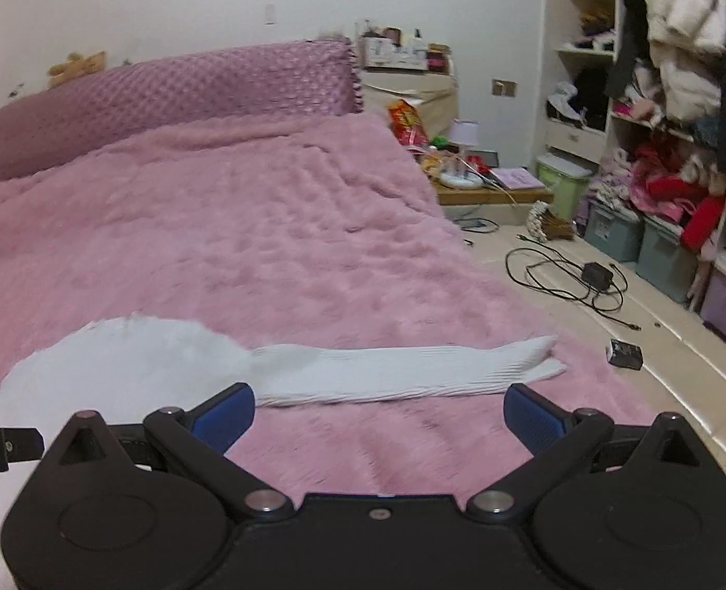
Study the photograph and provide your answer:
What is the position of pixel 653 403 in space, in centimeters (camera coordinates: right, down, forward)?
(45.2, 17.0, 45.8)

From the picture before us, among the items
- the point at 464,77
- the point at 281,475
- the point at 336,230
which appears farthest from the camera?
the point at 464,77

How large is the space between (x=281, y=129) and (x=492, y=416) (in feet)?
4.284

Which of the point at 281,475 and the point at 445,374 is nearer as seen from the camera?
the point at 281,475

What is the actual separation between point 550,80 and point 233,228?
2.188 metres

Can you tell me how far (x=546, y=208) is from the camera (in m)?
1.016

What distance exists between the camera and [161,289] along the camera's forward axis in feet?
2.139

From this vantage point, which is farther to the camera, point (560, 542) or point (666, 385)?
point (666, 385)

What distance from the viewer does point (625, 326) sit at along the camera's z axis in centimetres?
63.7

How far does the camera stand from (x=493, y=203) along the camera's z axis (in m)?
1.089

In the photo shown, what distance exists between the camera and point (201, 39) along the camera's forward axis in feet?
4.590

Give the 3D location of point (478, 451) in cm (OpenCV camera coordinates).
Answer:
(11.8, 16.2, 36.2)

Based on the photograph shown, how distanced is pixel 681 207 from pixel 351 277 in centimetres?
167.3

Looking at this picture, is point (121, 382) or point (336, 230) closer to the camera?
point (121, 382)

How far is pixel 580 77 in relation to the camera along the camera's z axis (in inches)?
73.43

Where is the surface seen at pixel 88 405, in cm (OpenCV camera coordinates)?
(-34.9, 13.7, 38.3)

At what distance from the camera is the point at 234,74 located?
52.21 inches

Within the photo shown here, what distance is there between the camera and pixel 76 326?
1.781 ft

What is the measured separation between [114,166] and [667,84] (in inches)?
90.59

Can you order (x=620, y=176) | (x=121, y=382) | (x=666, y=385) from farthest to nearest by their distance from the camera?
(x=620, y=176)
(x=666, y=385)
(x=121, y=382)

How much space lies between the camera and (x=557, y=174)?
6.364ft

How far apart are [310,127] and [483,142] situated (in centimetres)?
117.1

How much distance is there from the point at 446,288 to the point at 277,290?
28.0 centimetres
